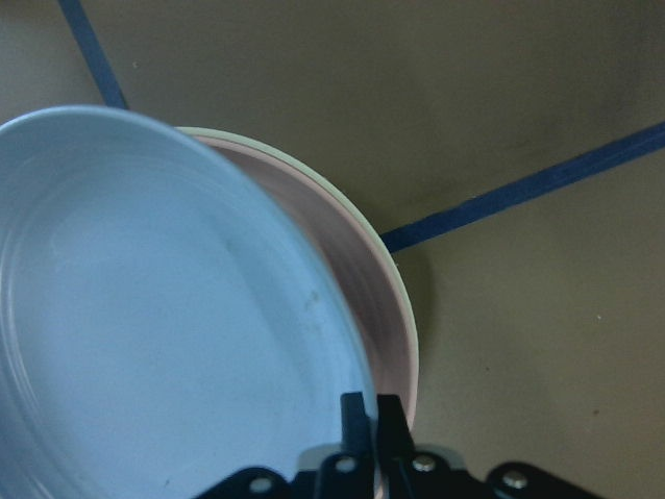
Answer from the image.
Question: what depth is the spot at pixel <133, 354> at
No need to be exact. Tell me briefly.
Answer: The depth is 20 centimetres.

Question: If you stretched a string from the spot at pixel <133, 354> straight to the spot at pixel <91, 440>, how long would it be? No need to be exact. Tell me briefly.
Answer: Approximately 5 centimetres.

Question: Looking at this photo, what's the depth of the spot at pixel <573, 459>? No need to be exact. Tell me briefly.
Answer: Somewhere near 23 centimetres.

Question: The spot at pixel <333, 93> is how far from the camera? No need to be exact. Tell me briefly.
Answer: Roughly 21 centimetres.

Question: how far past the spot at pixel <318, 296> is the spot at pixel <602, 484>, depth-wise
No need to be exact. Tell me briefly.
Answer: 5 centimetres farther.

Question: Which is closer: the spot at pixel <146, 125>, the spot at pixel <91, 440>? Tell me briefly.
Answer: The spot at pixel <146, 125> is nearer the lens.

Question: Please determine how far apart the spot at pixel <602, 484> and the spot at pixel <333, 93> are. No need to be exact. Tell me briefly.
Answer: Around 22 centimetres.

